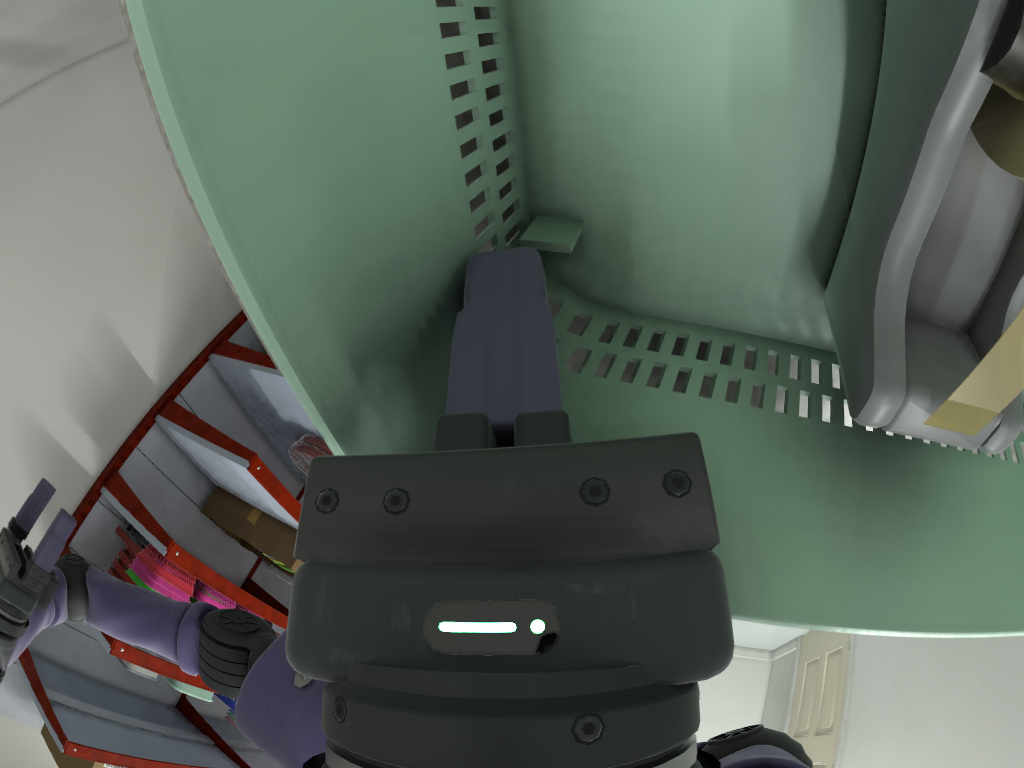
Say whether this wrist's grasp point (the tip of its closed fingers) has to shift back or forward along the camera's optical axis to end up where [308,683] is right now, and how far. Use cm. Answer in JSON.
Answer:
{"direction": "forward", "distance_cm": 19.2}

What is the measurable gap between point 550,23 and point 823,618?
178 mm

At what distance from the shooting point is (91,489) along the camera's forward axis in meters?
1.015

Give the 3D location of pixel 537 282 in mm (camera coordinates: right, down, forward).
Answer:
(6, -25, 110)

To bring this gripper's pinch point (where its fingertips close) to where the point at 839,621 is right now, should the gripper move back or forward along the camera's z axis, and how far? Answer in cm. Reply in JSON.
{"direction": "back", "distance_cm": 3.8}

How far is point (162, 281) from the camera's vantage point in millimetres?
1223

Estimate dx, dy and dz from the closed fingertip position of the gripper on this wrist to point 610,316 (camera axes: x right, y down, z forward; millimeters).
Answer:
(37, 8, 32)

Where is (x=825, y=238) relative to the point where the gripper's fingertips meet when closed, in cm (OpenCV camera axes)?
(9.6, -1.2, -1.8)

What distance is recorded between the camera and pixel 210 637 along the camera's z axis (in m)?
0.353

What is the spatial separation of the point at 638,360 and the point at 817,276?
0.222 ft

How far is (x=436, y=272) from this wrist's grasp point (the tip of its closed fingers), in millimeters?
23

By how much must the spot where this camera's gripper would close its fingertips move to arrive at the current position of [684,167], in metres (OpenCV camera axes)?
(0.051, -0.030, -0.013)

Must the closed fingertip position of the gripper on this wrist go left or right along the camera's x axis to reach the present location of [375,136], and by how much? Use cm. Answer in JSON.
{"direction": "left", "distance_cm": 2.7}

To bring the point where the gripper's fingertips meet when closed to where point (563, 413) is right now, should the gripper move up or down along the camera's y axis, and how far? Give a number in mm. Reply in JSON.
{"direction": "down", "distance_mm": 38}

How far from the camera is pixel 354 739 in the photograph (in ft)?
0.136

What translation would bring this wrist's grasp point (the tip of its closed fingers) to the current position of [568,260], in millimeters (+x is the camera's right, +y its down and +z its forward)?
(21, -11, 25)

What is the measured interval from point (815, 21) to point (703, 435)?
0.123 metres

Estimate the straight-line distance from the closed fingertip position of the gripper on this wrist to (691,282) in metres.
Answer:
0.063

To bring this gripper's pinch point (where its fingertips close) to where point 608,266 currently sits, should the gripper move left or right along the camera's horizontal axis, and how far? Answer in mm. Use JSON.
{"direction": "right", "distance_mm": 34}

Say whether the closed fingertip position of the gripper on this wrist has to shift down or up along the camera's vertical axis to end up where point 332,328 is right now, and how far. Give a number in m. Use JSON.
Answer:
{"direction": "down", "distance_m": 0.021}
